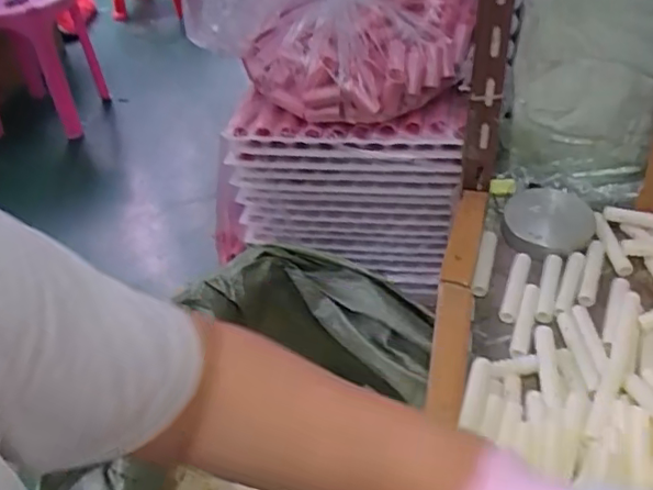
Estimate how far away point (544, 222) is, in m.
0.640
